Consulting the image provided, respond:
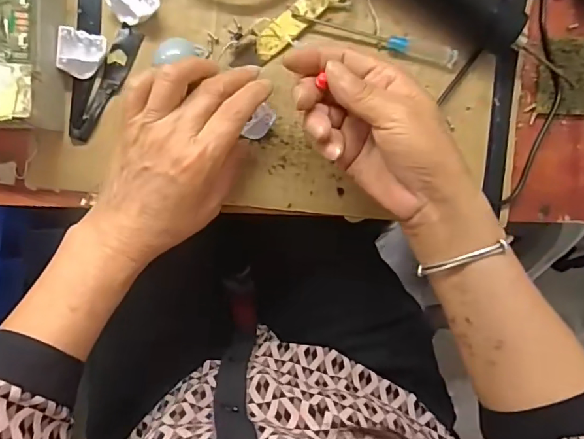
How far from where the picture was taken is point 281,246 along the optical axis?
514 mm

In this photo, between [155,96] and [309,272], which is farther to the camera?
[309,272]

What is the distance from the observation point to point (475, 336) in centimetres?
32.9

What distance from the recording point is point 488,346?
0.326 metres

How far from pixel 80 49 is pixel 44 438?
263 millimetres

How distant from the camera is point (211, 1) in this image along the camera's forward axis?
35.9 centimetres

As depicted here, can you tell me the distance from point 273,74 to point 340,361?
0.243 meters

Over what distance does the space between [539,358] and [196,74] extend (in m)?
0.286

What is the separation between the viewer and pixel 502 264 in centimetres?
31.1

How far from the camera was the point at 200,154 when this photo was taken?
295mm

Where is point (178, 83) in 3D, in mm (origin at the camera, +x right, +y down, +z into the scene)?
(-71, -85, 299)

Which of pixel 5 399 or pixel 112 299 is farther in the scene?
pixel 112 299

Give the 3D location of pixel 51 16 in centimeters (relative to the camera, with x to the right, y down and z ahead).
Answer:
(-16.5, -13.9, 32.6)

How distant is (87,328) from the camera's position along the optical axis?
0.980ft

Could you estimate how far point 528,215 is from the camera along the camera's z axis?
0.392 meters

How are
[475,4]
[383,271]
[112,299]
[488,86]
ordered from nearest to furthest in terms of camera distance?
[112,299] < [475,4] < [488,86] < [383,271]

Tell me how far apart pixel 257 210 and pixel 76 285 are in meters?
0.140

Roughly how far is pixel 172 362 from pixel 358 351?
193 millimetres

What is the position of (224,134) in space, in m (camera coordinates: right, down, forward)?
(-0.043, -0.053, 0.301)

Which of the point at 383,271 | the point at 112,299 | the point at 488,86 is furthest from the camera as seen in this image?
the point at 383,271

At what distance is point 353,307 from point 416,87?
262mm

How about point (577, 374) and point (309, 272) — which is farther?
point (309, 272)

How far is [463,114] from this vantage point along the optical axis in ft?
1.254
